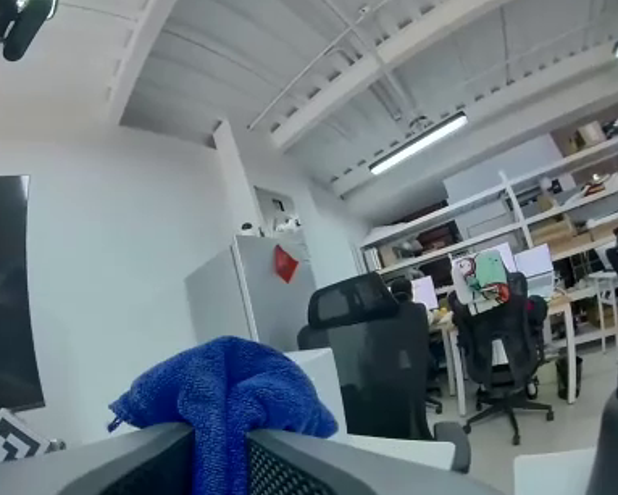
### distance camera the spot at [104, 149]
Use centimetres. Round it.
Looks like 127 centimetres.

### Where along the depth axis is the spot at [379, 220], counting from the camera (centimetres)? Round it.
Around 453 centimetres.

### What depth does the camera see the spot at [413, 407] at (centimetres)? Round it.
That's 75 centimetres.

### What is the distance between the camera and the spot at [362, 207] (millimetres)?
Depth: 3946 millimetres.

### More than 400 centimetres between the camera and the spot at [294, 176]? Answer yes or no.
No.

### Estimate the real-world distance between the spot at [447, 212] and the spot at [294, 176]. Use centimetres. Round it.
It comes to 193 centimetres.

